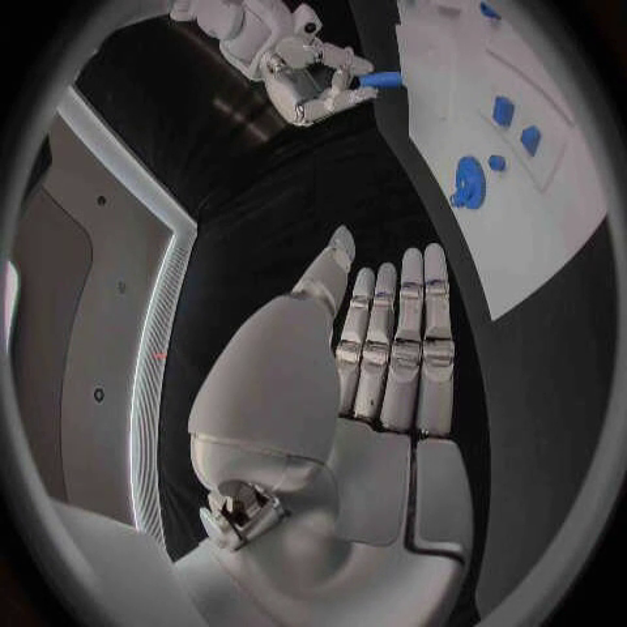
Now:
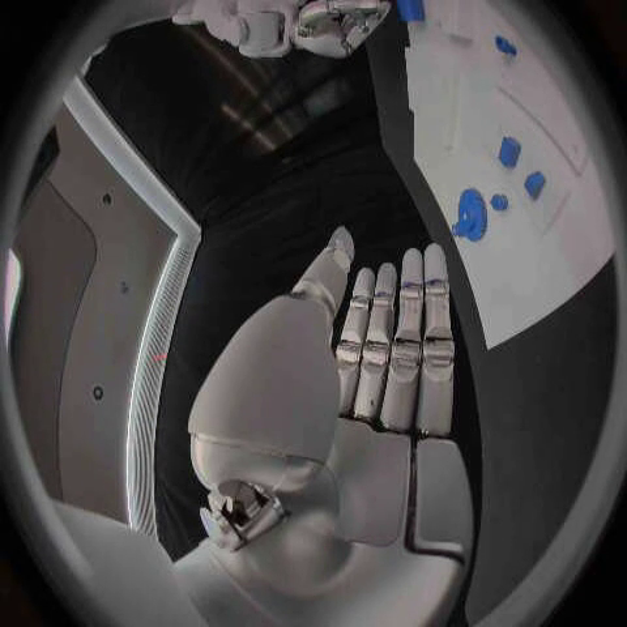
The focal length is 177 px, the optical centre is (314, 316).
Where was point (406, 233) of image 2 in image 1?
[405, 216]
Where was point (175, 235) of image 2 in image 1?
[171, 232]
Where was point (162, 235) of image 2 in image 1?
[158, 233]
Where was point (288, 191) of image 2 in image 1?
[283, 181]
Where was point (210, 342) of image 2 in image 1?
[209, 338]
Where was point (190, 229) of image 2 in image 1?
[185, 225]
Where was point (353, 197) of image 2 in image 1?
[349, 183]
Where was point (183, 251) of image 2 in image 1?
[179, 248]
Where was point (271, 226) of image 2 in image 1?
[266, 217]
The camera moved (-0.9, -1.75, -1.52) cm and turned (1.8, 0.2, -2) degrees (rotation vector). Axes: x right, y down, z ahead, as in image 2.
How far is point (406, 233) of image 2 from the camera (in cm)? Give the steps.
Same point in image 1: (405, 216)
Lens distortion: too large to triangulate
Depth by eye ~ 64.5 cm
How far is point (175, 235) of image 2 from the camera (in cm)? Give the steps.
Same point in image 1: (171, 232)
Lens distortion: too large to triangulate
Depth by eye ~ 129.1 cm
